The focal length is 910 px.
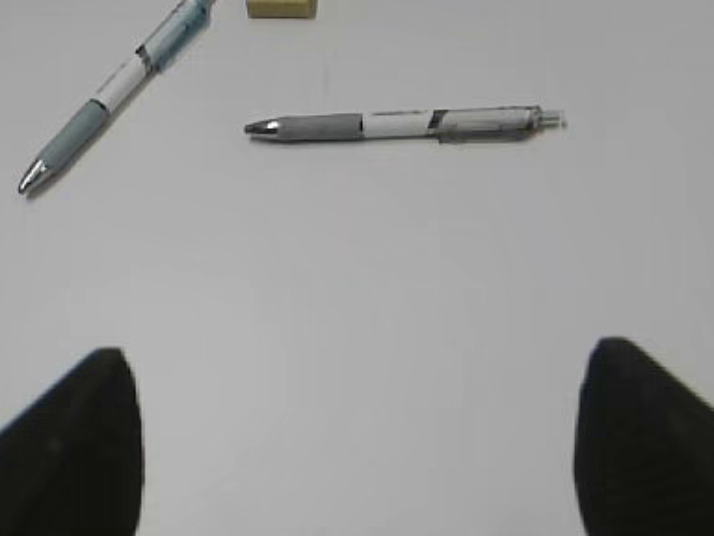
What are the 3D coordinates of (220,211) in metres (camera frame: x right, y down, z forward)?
(-0.060, -0.025, 0.398)

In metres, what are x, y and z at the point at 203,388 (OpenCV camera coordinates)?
(-0.059, 0.046, 0.356)

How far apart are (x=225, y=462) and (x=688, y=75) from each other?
0.910ft

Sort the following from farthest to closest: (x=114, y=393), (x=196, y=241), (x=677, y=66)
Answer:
(x=677, y=66) → (x=196, y=241) → (x=114, y=393)

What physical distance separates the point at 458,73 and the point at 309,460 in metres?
0.20

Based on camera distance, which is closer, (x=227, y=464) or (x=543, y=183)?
(x=227, y=464)

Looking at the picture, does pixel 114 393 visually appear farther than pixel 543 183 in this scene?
No

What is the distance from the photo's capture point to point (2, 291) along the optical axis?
380mm

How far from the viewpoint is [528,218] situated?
0.39 m

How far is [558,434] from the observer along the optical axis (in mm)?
343

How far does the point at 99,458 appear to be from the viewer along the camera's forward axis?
10.4 cm

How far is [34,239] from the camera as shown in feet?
1.29

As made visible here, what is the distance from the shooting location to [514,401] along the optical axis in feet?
1.15

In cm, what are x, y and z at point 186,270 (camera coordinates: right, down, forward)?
(-7.1, 0.1, 38.3)

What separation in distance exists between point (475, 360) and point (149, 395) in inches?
4.99

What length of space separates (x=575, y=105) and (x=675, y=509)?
0.35 meters

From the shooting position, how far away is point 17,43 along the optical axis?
0.45 m

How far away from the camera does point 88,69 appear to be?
17.33 inches

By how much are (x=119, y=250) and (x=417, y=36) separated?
0.18 metres

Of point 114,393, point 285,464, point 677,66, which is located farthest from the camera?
point 677,66

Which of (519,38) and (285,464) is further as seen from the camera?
(519,38)

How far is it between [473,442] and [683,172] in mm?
159

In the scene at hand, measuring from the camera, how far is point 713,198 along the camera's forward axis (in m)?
0.39
